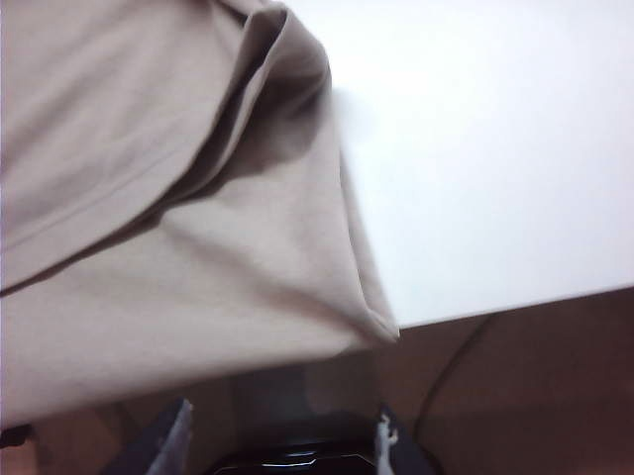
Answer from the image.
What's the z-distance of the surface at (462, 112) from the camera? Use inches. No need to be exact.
The camera sees the surface at (462, 112) at a depth of 7 inches.

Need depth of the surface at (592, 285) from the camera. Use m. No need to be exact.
The distance from the camera to the surface at (592, 285) is 0.17 meters.

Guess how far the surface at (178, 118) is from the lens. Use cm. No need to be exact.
Along the camera's viewing axis, the surface at (178, 118) is 23 centimeters out.

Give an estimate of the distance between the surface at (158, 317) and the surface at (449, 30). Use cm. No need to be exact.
A straight line from the surface at (158, 317) to the surface at (449, 30) would be 19 centimeters long.

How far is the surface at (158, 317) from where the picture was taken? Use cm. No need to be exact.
The camera sees the surface at (158, 317) at a depth of 22 centimeters.

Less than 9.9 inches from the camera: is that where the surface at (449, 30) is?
Yep.

